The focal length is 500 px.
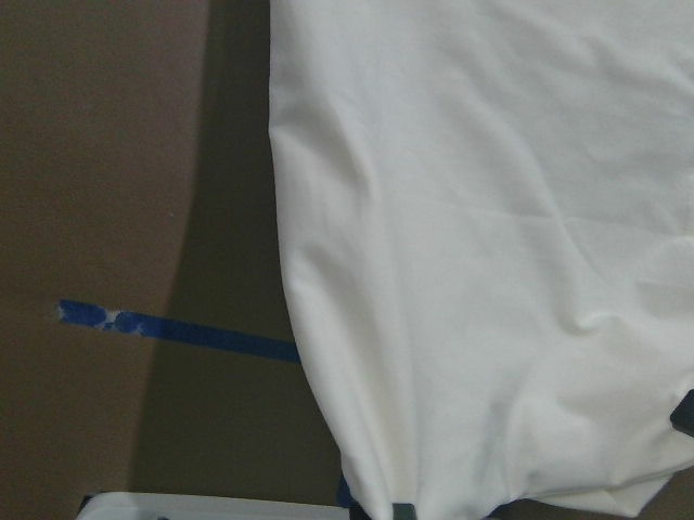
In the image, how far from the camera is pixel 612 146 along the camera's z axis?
298 mm

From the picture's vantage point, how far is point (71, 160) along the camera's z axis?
0.219 meters

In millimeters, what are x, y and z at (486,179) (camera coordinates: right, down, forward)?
(72, -44, 264)

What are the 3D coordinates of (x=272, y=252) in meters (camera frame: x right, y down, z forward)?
(-0.037, -0.005, 0.247)

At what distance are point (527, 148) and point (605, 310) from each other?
0.328 ft

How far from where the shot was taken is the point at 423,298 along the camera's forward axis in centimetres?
24.2

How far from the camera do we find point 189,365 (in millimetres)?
241

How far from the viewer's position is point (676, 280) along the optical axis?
310 millimetres

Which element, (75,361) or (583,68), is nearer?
(75,361)

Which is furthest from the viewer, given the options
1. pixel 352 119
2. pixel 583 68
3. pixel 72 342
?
pixel 583 68

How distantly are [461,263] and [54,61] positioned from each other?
8.08 inches

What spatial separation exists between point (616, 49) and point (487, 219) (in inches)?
5.33

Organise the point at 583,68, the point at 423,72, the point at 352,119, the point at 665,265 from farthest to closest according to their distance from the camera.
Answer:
the point at 665,265 > the point at 583,68 > the point at 423,72 > the point at 352,119

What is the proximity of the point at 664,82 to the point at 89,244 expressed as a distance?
0.335 metres

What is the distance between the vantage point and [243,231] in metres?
0.242

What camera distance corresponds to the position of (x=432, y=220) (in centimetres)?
25.1

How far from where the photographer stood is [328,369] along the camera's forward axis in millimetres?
170

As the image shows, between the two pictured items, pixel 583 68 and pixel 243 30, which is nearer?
pixel 243 30

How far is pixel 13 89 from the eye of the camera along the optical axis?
0.209 m

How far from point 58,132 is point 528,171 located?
22.8 centimetres

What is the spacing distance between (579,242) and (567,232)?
10 millimetres

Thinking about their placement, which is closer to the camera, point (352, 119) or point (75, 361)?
point (352, 119)

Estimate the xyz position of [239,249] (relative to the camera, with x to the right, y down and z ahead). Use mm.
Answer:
(-52, -6, 242)
